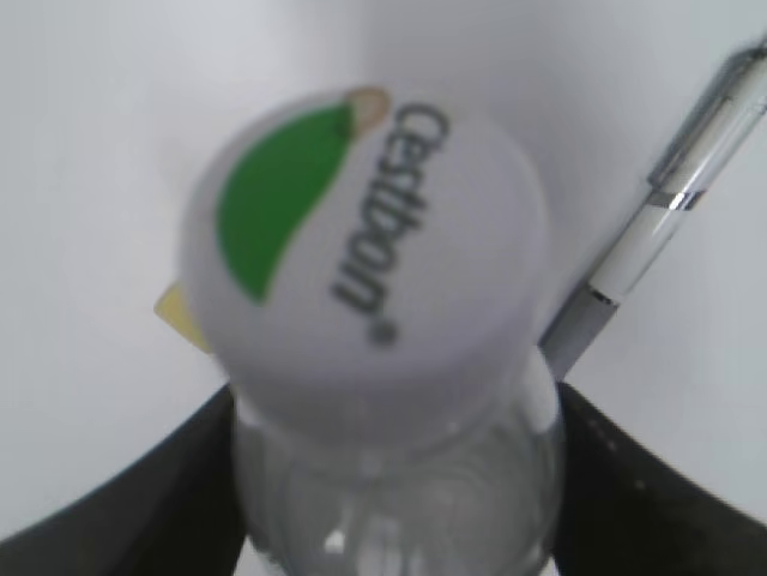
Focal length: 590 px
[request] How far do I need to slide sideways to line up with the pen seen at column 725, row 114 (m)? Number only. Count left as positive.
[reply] -0.088
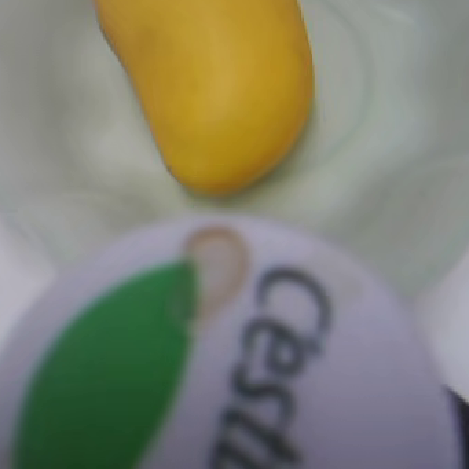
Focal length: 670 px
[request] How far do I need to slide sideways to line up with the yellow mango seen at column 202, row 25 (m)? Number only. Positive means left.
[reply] +0.013
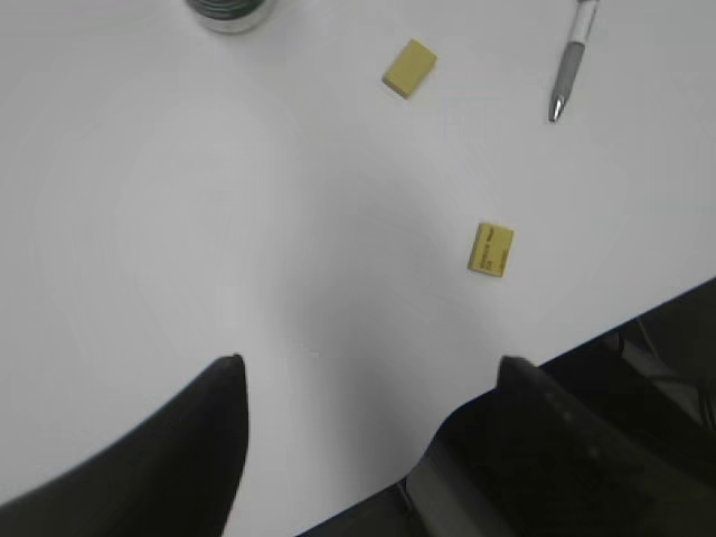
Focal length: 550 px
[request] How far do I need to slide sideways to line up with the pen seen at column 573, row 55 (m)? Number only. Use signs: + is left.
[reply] -0.134
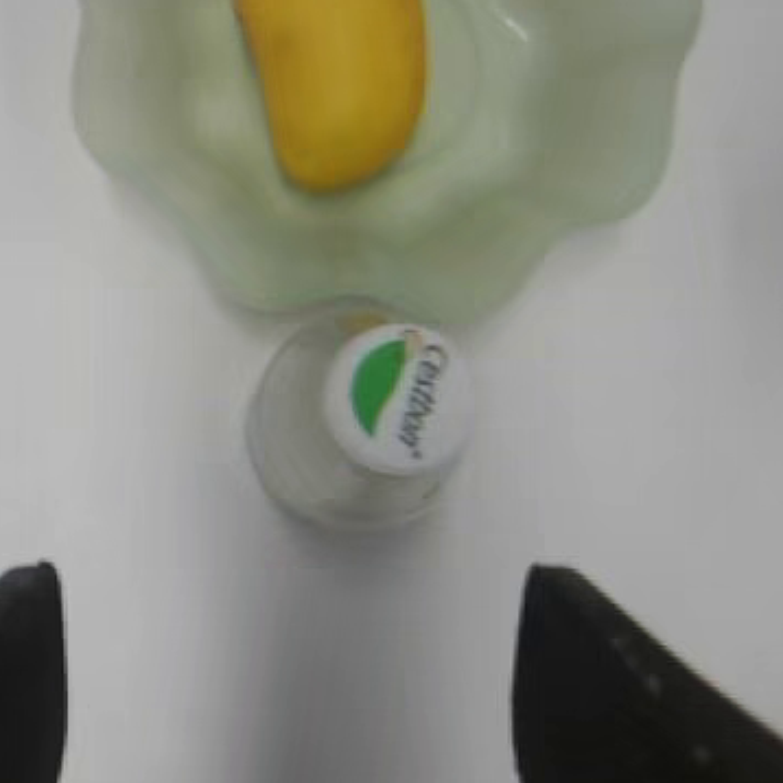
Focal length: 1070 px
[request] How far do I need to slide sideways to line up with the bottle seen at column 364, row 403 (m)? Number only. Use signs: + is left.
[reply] -0.018
